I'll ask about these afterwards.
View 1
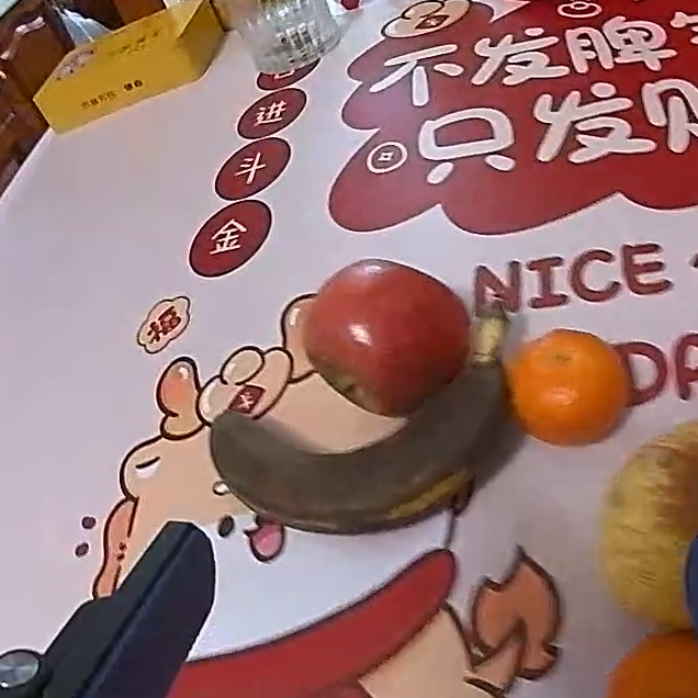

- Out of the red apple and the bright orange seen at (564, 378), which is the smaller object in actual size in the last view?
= bright orange
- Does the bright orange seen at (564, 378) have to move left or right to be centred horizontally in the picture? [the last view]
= left
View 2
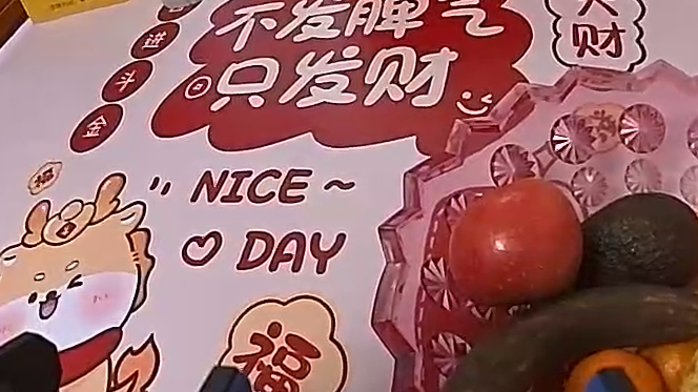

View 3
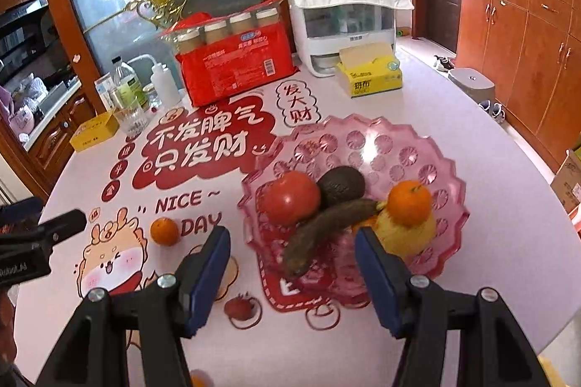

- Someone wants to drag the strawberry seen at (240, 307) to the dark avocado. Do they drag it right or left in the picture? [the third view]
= right
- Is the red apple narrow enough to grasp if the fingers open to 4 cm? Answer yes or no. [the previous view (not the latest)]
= no
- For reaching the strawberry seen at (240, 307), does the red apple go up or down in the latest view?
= down
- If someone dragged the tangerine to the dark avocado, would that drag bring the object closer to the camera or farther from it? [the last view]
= farther
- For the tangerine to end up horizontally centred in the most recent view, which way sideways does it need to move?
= left
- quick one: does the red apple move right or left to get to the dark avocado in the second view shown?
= right
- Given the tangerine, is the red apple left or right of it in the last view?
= left
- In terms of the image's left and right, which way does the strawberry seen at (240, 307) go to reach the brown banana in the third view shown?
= right
